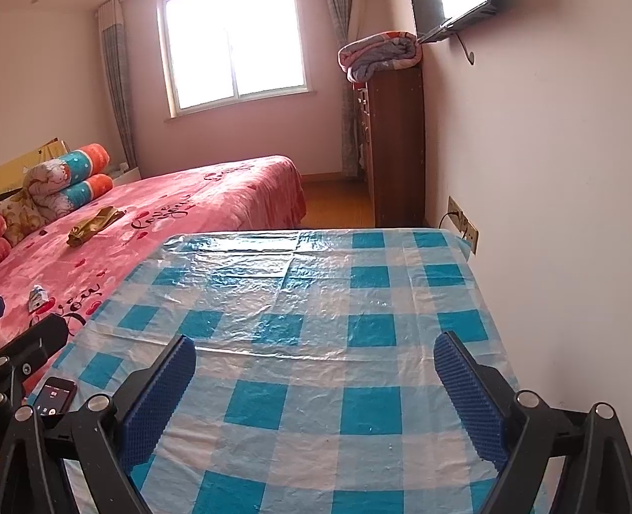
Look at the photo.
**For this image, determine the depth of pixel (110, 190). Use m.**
Pixel (110, 190) lies at roughly 2.027 meters from the camera.

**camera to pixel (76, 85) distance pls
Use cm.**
The distance from the camera to pixel (76, 85) is 204.5 centimeters.

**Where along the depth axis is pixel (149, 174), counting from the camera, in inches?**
Along the camera's viewing axis, pixel (149, 174) is 116.1 inches out.

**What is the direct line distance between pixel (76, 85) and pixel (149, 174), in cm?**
The actual distance between pixel (76, 85) and pixel (149, 174) is close to 136.4 centimeters.

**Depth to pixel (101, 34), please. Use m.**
The distance from the camera to pixel (101, 34) is 2.034 meters.

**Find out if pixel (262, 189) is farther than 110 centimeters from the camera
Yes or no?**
yes

